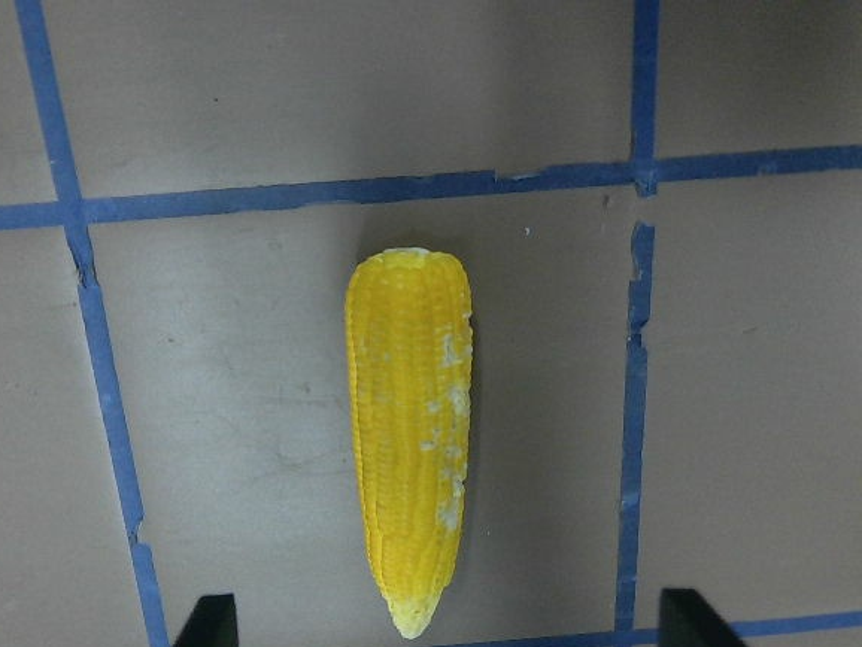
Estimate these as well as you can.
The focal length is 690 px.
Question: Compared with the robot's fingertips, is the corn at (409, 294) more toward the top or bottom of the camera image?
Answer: Top.

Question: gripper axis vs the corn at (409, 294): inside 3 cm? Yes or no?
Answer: No.

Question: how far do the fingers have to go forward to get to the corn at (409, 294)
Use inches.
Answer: 4.1

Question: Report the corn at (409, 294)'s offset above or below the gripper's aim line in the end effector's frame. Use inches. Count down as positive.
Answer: -2.8

